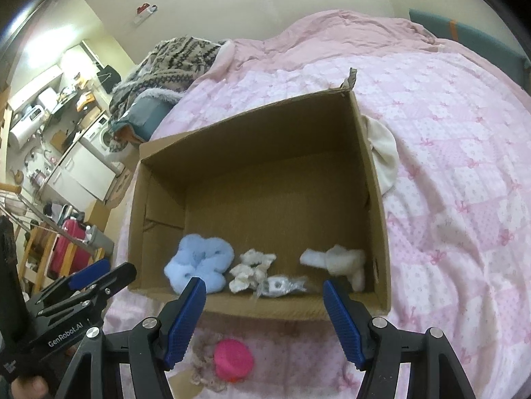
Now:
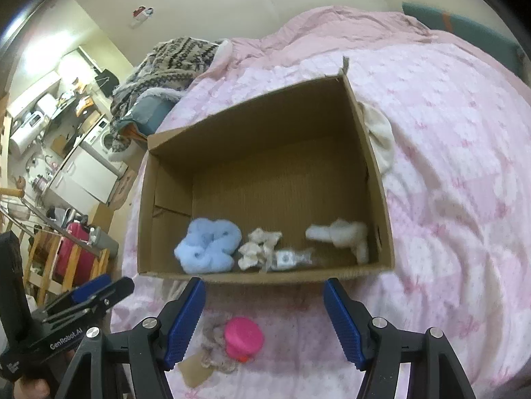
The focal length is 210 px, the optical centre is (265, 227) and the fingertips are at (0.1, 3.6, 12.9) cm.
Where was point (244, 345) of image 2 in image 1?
[234, 366]
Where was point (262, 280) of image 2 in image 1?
[253, 305]
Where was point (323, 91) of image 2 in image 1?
[326, 105]
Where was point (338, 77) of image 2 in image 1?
[343, 91]
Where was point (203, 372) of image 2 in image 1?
[193, 388]
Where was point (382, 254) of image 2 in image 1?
[379, 287]
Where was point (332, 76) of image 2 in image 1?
[337, 88]
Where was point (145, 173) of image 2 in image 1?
[136, 183]
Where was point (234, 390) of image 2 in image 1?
out of view
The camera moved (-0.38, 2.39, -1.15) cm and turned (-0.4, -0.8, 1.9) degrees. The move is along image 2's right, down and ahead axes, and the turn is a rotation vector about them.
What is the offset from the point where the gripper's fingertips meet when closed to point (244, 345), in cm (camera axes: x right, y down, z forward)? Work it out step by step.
Match in image 1: (234, 366)
Lens distortion: too large to triangulate
Depth by eye ≈ 19.1 cm
Right of the camera ≈ -2.2 cm
Down from the camera ≈ 12.1 cm
Offset = (right, down, depth) − fingertips = (-2.2, 12.1, 19.1) − (0.1, 3.6, 12.9) = (-2.3, 8.5, 6.2) cm
Would the fingertips close on that exact spot? no
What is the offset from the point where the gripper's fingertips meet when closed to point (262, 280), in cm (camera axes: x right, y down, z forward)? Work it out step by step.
Match in image 1: (253, 305)
Lens distortion: too large to triangulate
Depth by eye ≈ 16.5 cm
Right of the camera ≈ -0.3 cm
Down from the camera ≈ 4.3 cm
Offset = (right, down, depth) − fingertips = (-0.3, 4.3, 16.5) − (0.1, 3.6, 12.9) = (-0.4, 0.7, 3.6) cm
Would the fingertips close on that exact spot? no
